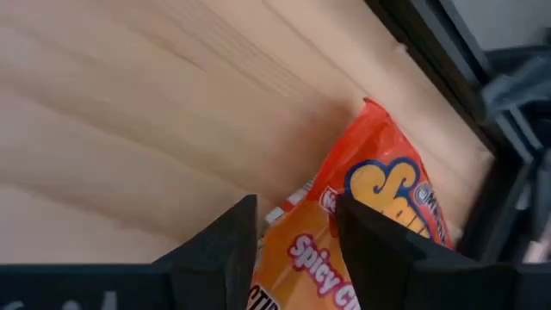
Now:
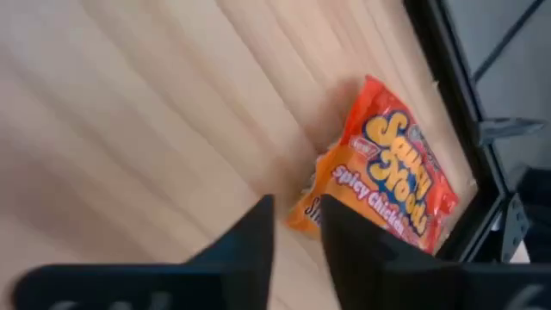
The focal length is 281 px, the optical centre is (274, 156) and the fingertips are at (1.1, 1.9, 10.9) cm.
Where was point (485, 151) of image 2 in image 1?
[497, 121]
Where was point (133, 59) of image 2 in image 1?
out of view
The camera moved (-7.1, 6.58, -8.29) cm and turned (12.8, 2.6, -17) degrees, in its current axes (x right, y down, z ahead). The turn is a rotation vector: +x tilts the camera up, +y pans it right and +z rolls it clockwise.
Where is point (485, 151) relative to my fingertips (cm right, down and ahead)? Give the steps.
Match in image 1: (497, 121)
Lens distortion: small
Corrected for the turn = (497, 121) rotated by (-12.8, -2.6, 17) degrees = (473, 248)
Parallax in y = 248 - 151 = 97 px
Pixels from centre = 248 - 156 = 92 px
Depth = (focal length * move down - pixels from centre * move ahead) / parallax = (281 * 6.58 - 92 * (-8.29)) / 97 = (1848.98 - (-762.68)) / 97 = 2611.66 / 97 = 26.9 cm
Right of the camera ≈ 20.5 cm
Down from the camera ≈ -0.6 cm
From the fingertips = (right, down, depth) - fingertips = (20.5, -0.6, 26.9) - (1.1, 1.9, 10.9) = (19.4, -2.5, 16.0) cm
Between the fingers? no
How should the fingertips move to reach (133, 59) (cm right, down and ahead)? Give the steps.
Match in image 1: out of view, so can't triangulate
Estimated depth ≈ 13.7 cm
Right of the camera = (x - centre x) * depth / focal length = (133 - 274) * 13.7 / 281 = -6.9 cm
Down from the camera = (y - centre y) * depth / focal length = (59 - 156) * 13.7 / 281 = -4.7 cm
From the fingertips = (right, down, depth) - fingertips = (-6.9, -4.7, 13.7) - (1.1, 1.9, 10.9) = (-8.0, -6.6, 2.8) cm
Between the fingers? no
